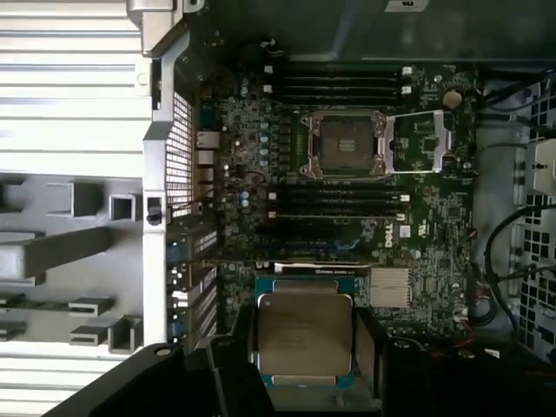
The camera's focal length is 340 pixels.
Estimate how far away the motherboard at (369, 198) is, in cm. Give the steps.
Actual size: about 29.3 cm
Opposite edges: (211, 194), (472, 201)
Size in the image = sqrt((472 - 211)^2 + (201 - 194)^2) = 261 px
Depth = focal length * actual size / size in the image = 340 * 29.3 / 261 = 38.2 cm
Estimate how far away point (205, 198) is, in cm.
37.7
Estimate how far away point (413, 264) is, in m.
0.39
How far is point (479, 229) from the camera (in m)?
0.40
